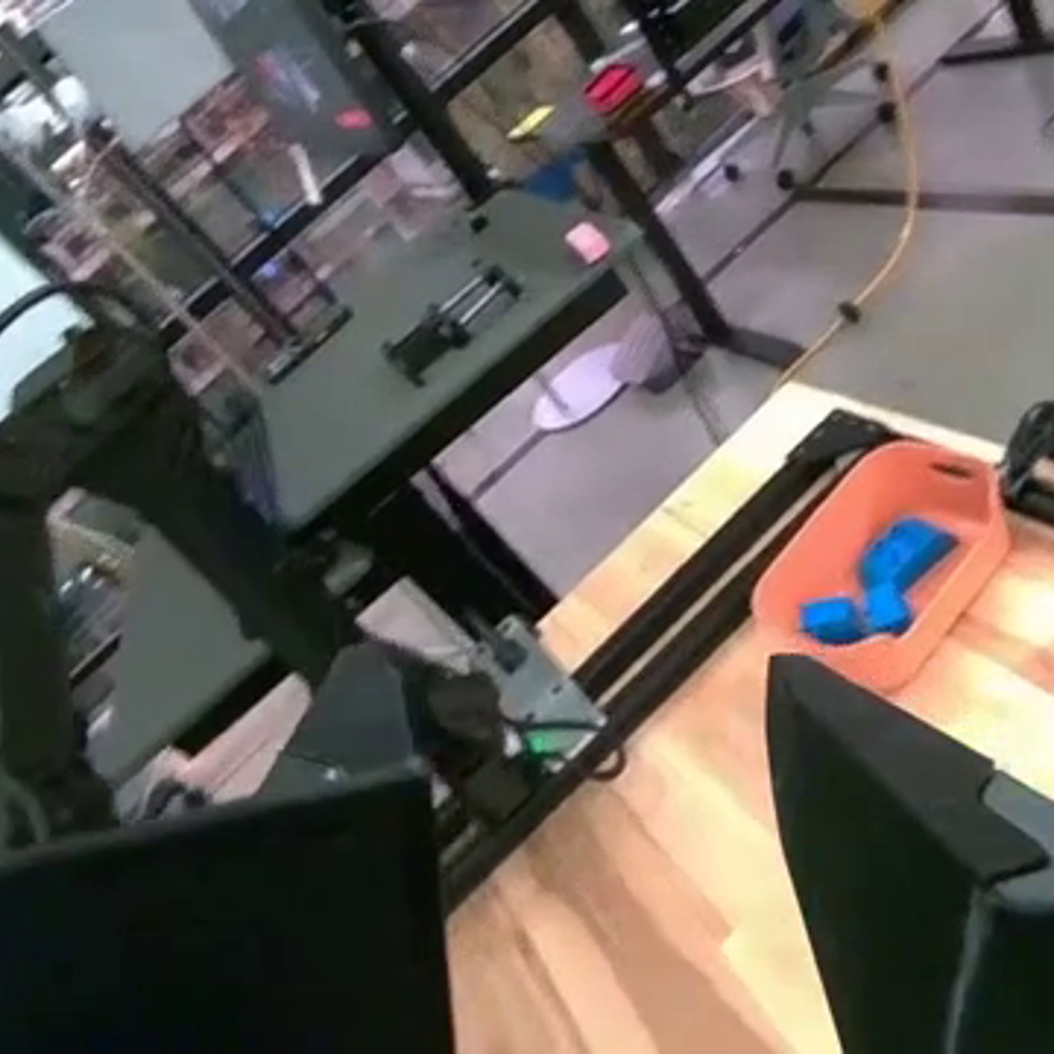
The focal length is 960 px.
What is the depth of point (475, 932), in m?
0.625
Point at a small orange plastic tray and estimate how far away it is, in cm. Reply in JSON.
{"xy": [923, 481], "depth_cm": 61.9}
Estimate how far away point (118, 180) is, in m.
2.873
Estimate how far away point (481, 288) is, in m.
1.000
